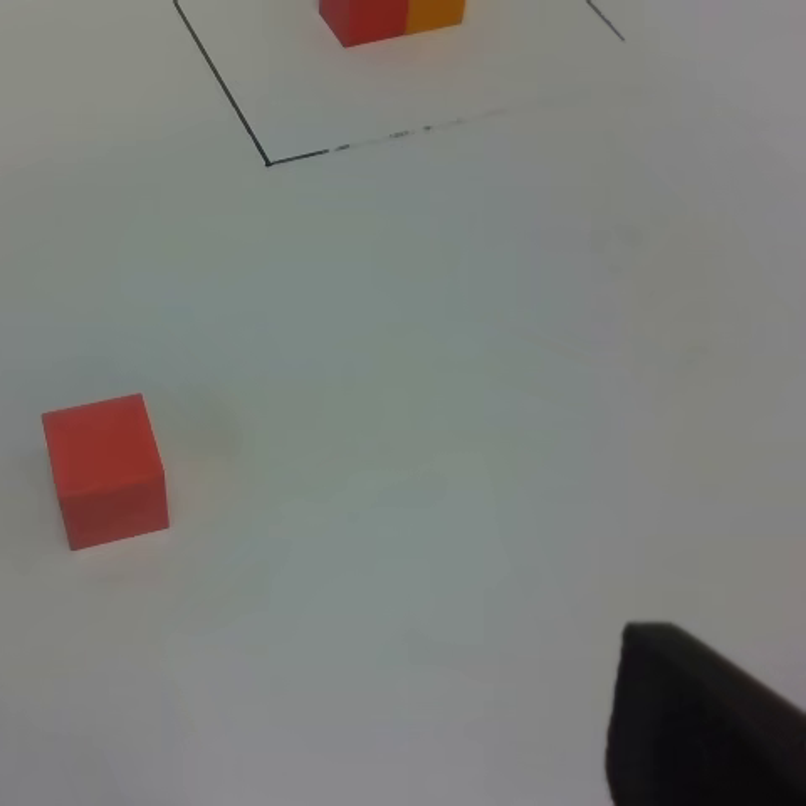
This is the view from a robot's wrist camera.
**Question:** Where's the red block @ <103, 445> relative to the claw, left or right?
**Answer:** left

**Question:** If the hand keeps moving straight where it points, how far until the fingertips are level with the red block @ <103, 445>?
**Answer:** 24.8 cm

